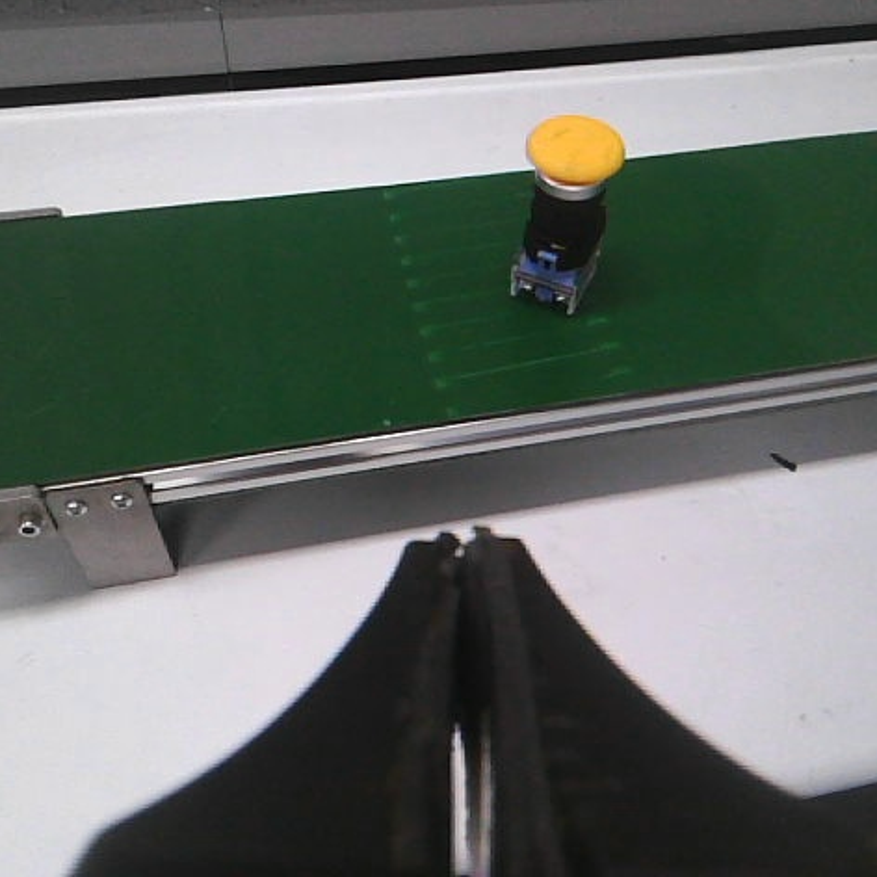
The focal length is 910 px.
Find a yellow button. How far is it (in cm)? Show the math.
Location: (575, 151)
Opposite edges: (528, 150), (623, 150)
Size in pixels = 623 - 528 = 95 px
Physical size ≈ 3.5 cm
Depth = focal length × physical size / size in pixels = 910 × 3.5 / 95 = 33.5 cm
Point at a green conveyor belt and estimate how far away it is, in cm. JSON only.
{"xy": [45, 352], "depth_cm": 36.5}
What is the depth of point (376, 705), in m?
0.08
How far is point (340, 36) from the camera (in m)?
0.60
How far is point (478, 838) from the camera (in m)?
0.11
